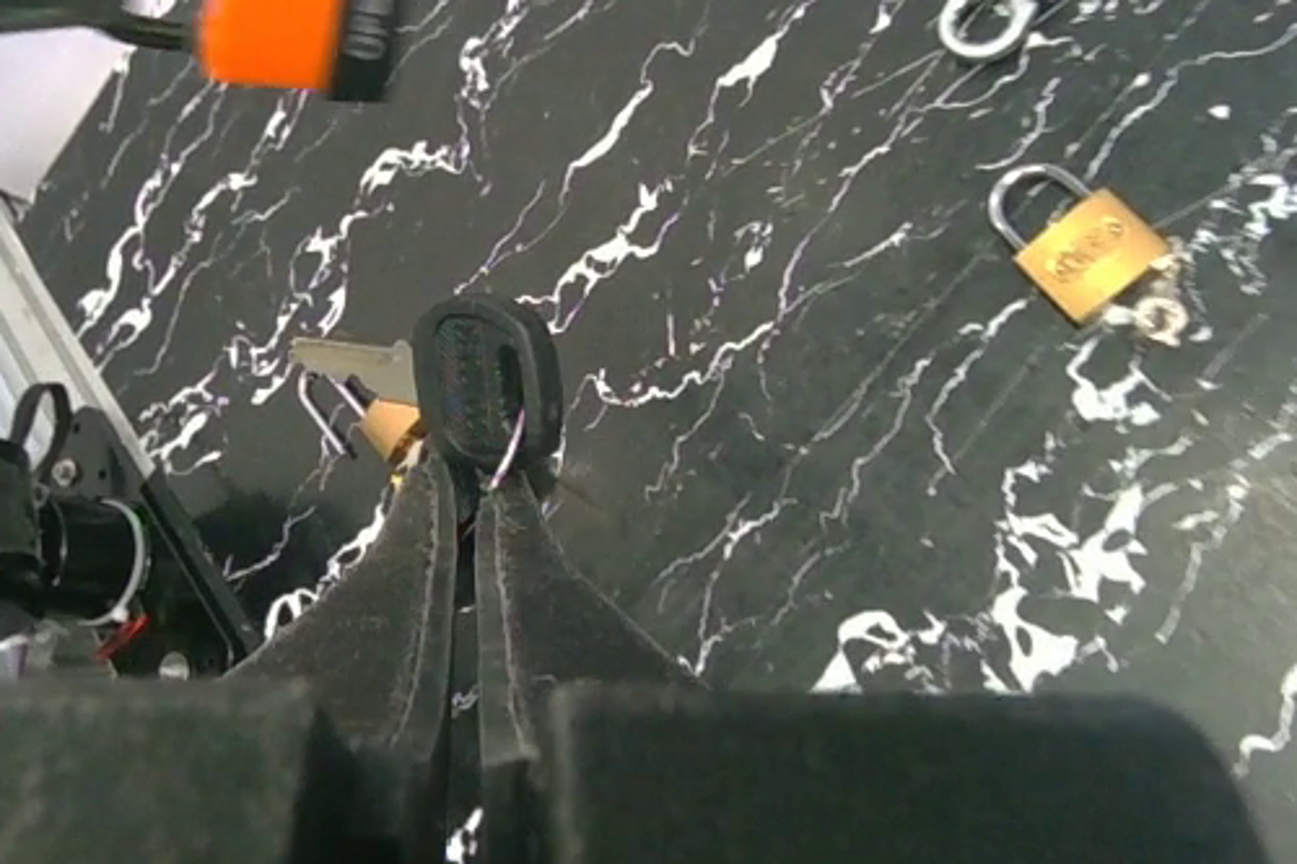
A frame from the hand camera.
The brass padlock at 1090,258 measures 0.037 m across.
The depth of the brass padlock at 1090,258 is 0.367 m.
